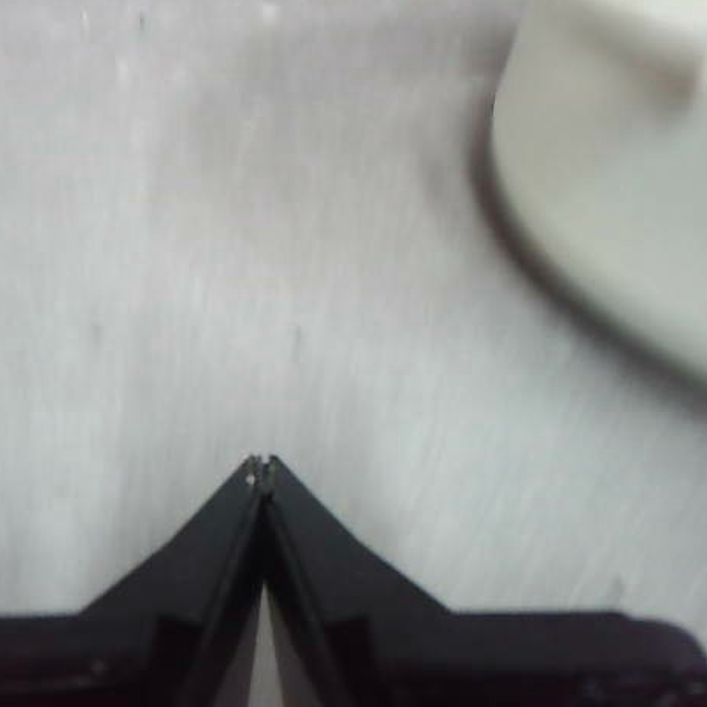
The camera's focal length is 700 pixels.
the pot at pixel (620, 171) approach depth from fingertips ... 9.6 cm
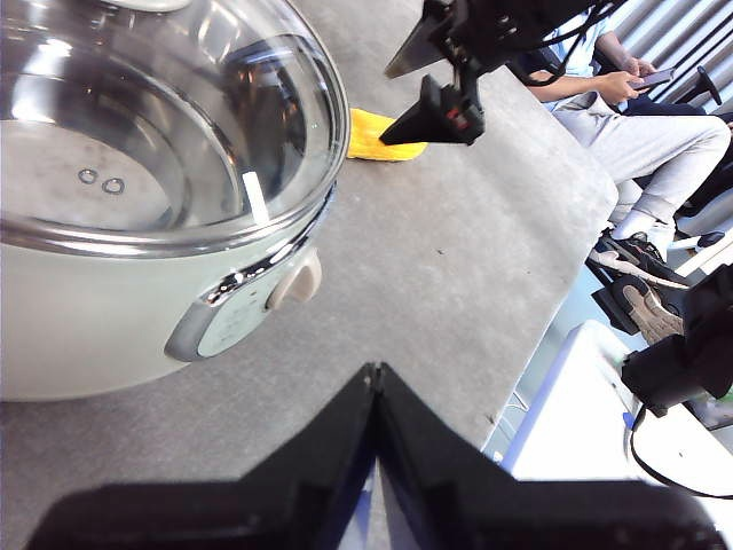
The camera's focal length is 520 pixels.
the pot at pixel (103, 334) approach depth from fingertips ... 5.9 cm
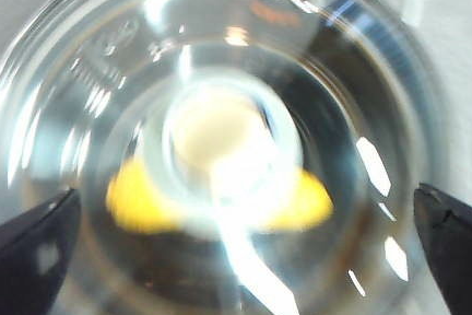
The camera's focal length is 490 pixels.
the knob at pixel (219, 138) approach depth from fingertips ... 6.2 cm
